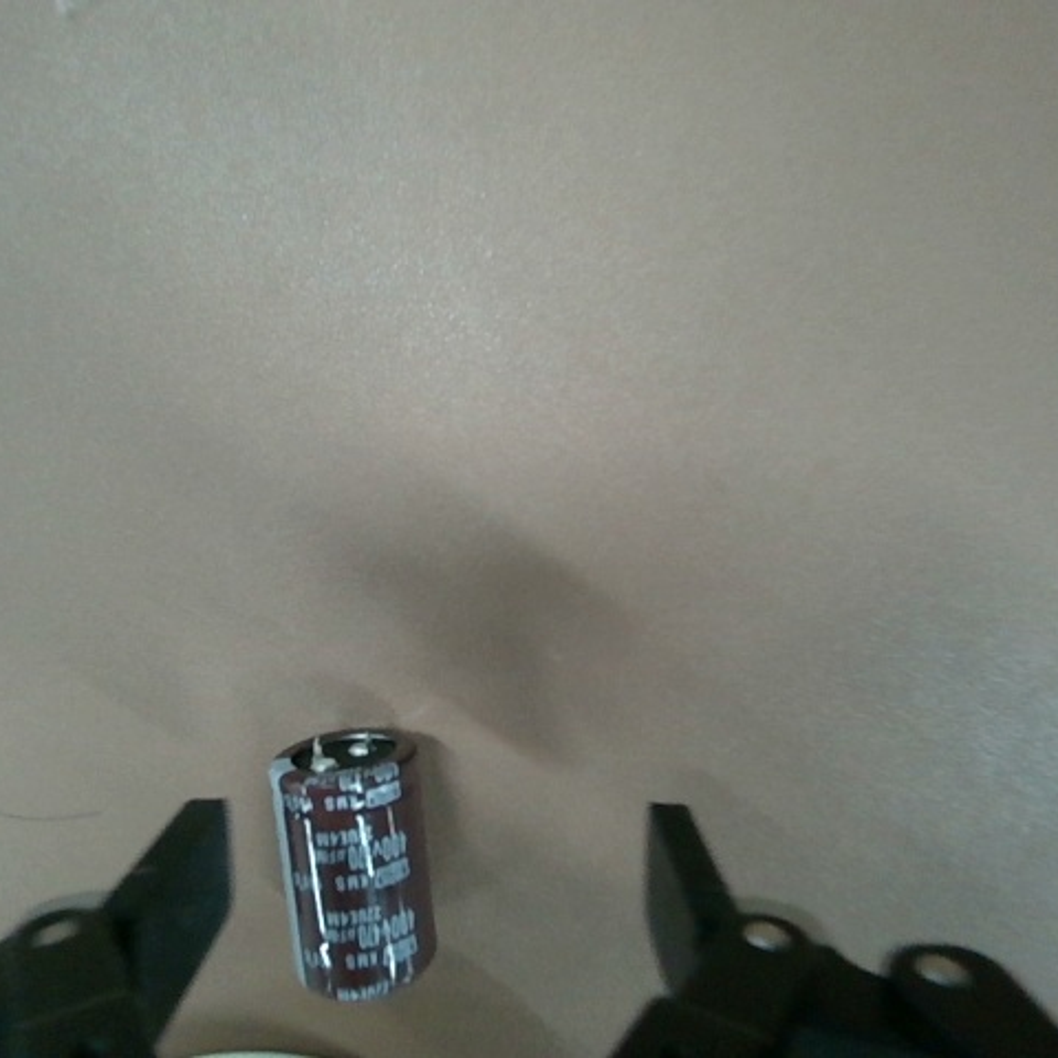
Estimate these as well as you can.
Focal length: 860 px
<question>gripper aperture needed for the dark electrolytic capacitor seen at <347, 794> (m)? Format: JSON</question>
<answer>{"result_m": 0.027}</answer>
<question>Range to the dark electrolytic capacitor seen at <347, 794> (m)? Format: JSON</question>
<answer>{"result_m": 0.162}</answer>
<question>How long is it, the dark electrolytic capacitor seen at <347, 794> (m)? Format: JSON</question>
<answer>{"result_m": 0.052}</answer>
